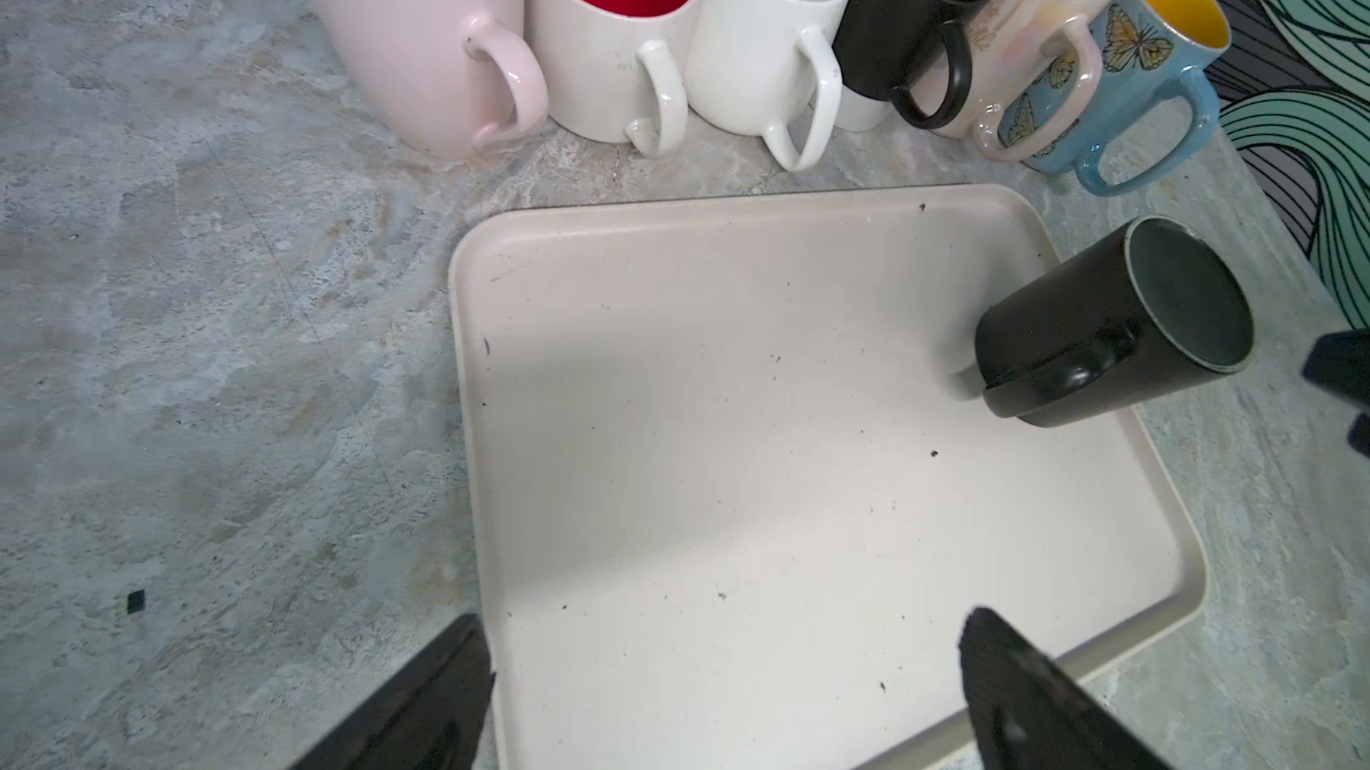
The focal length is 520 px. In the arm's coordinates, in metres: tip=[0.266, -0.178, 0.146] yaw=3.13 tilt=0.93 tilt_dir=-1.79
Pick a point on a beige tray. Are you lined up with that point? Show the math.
Beige tray: at (715, 383)
Where the gripper would land if lowered vertically: (630, 614)
Offset right in the image: about 0.035 m
Offset up in the image: about 0.097 m
Image right, in the arm's axes = (cos(yaw), sin(yaw)) = (cos(3.13), sin(3.13)) = (-1.000, 0.012)
Image up, in the arm's axes = (-sin(yaw), cos(yaw)) = (-0.012, -1.000)
Move = offset right * image right + offset up * image up = 0.035 * (-1.000, 0.012) + 0.097 * (-0.012, -1.000) = (-0.036, -0.097) m
Target = tip + move = (0.266, -0.178) + (-0.036, -0.097) = (0.230, -0.275) m
Length of the move = sqrt((-0.036)^2 + (-0.097)^2) = 0.103 m
Lined up (within 0.02 m)? 0.103 >= 0.02, so no
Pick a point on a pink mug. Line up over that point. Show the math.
Pink mug: at (397, 4)
Where the gripper would land if lowered vertically: (630, 614)
Offset right in the image: about -0.106 m
Offset up in the image: about 0.184 m
Image right, in the arm's axes = (cos(yaw), sin(yaw)) = (cos(3.13), sin(3.13)) = (-1.000, 0.012)
Image up, in the arm's axes = (-sin(yaw), cos(yaw)) = (-0.012, -1.000)
Move = offset right * image right + offset up * image up = -0.106 * (-1.000, 0.012) + 0.184 * (-0.012, -1.000) = (0.104, -0.185) m
Target = tip + move = (0.266, -0.178) + (0.104, -0.185) = (0.370, -0.363) m
Length of the move = sqrt(0.104^2 + (-0.185)^2) = 0.212 m
Lined up before the move (within 0.02 m)? 0.212 >= 0.02, so no
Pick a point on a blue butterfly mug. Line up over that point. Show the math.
Blue butterfly mug: at (1143, 49)
Where the gripper would land if lowered vertically: (630, 614)
Offset right in the image: about 0.281 m
Offset up in the image: about 0.289 m
Image right, in the arm's axes = (cos(yaw), sin(yaw)) = (cos(3.13), sin(3.13)) = (-1.000, 0.012)
Image up, in the arm's axes = (-sin(yaw), cos(yaw)) = (-0.012, -1.000)
Move = offset right * image right + offset up * image up = 0.281 * (-1.000, 0.012) + 0.289 * (-0.012, -1.000) = (-0.284, -0.286) m
Target = tip + move = (0.266, -0.178) + (-0.284, -0.286) = (-0.018, -0.464) m
Length of the move = sqrt((-0.284)^2 + (-0.286)^2) = 0.403 m
Lined up before the move (within 0.02 m)? 0.403 >= 0.02, so no
